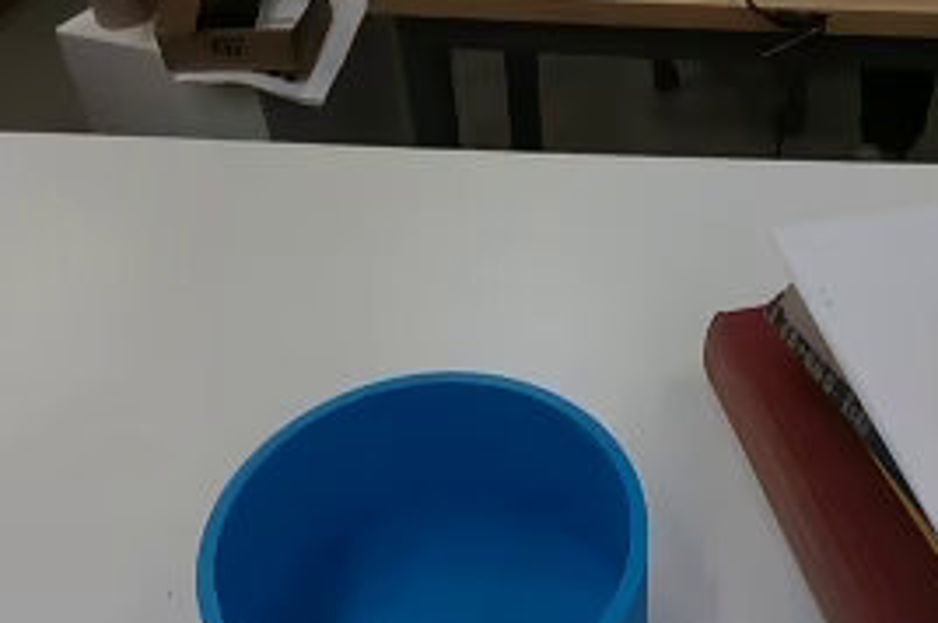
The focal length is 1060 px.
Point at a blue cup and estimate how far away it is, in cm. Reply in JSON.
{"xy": [425, 579], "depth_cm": 49.3}
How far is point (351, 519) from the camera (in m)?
0.48
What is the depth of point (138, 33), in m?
1.55
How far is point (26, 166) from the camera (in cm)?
77.9
